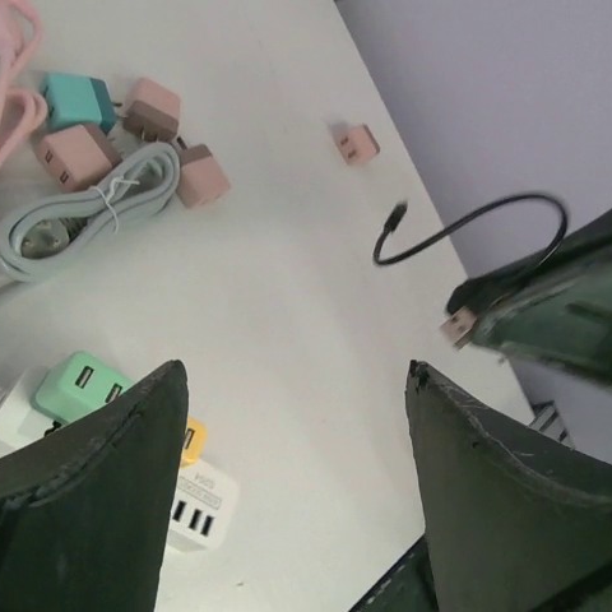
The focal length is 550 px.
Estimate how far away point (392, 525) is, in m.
0.492
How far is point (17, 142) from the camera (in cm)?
36.5
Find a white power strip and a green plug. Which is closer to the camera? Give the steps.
White power strip: pixel (207, 491), depth ~ 35.4 cm
Green plug: pixel (83, 383), depth ~ 28.1 cm
Depths: 28.1 < 35.4
Closer: green plug
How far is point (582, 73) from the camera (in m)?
0.675
